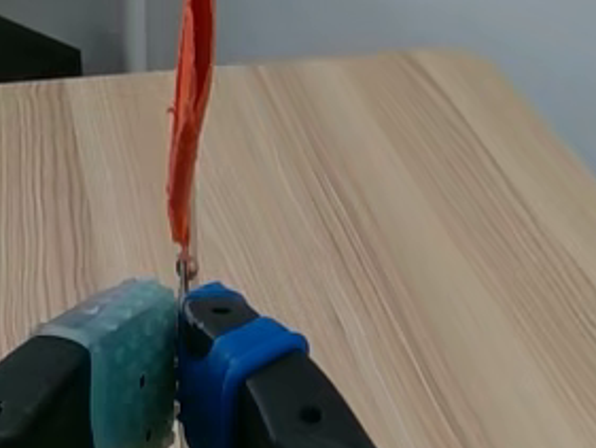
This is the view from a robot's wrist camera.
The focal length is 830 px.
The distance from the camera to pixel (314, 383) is 96mm.
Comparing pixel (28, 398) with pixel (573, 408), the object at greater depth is pixel (573, 408).
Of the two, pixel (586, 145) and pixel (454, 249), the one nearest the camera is pixel (454, 249).
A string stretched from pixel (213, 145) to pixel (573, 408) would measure 337mm.
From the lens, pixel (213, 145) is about 667mm away.
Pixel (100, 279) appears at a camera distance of 539mm.
